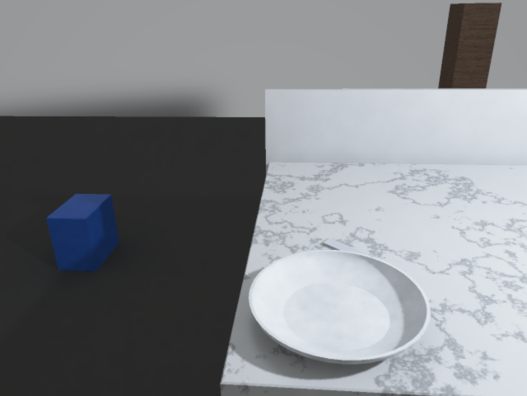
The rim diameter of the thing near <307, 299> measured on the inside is 243 mm.
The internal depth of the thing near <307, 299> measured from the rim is 32 mm.
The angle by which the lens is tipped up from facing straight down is 66 deg.
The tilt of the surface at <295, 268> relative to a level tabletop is 35 deg.
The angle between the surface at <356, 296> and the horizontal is 0 deg.
